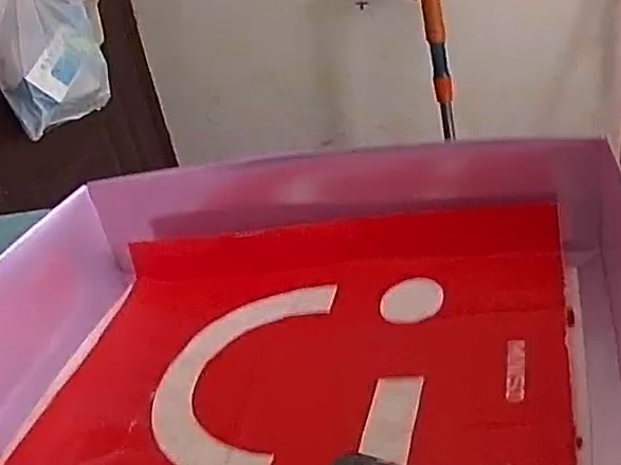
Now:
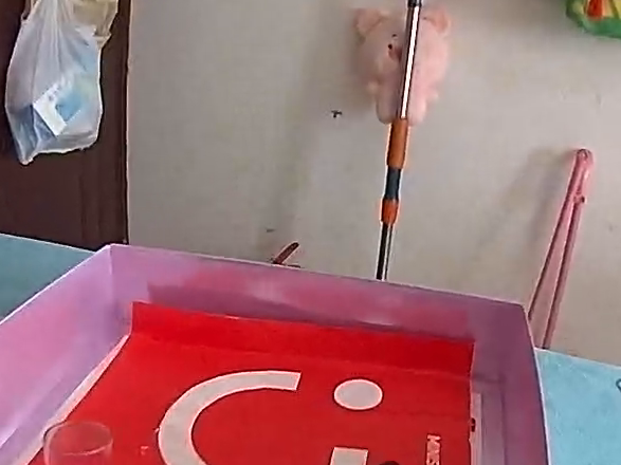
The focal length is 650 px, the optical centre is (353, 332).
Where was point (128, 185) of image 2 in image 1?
[170, 133]
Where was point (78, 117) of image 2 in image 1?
[80, 77]
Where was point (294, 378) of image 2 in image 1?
[328, 295]
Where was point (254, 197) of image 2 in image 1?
[300, 112]
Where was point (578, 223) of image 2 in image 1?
out of view
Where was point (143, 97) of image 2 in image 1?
[158, 44]
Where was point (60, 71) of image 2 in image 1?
[47, 37]
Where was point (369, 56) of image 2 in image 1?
out of view
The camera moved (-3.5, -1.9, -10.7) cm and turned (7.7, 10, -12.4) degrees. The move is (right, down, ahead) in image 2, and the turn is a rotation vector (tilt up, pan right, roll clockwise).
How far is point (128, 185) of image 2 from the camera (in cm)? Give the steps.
Same point in image 1: (170, 133)
Lens distortion: too large to triangulate
Depth by eye ≈ 154.0 cm
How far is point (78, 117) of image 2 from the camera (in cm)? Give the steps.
Same point in image 1: (80, 77)
Lens distortion: too large to triangulate
Depth by eye ≈ 93.8 cm
